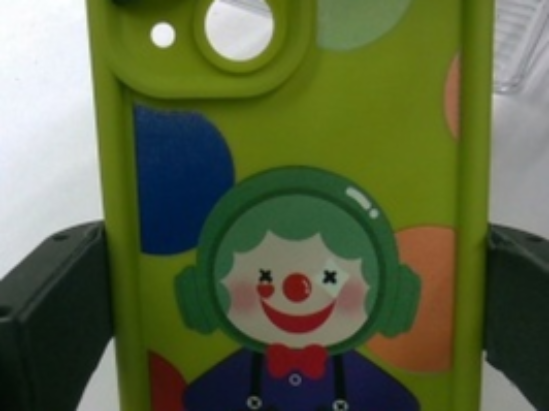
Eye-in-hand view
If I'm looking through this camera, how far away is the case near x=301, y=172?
8.4 centimeters

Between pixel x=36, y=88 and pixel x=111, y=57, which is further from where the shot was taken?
pixel x=36, y=88

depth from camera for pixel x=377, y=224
8.5 centimeters

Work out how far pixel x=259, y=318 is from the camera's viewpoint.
8.6 centimeters

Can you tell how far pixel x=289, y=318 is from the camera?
8.6 centimeters

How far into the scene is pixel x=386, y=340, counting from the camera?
8.7 centimeters

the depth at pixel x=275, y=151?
8.4 centimeters

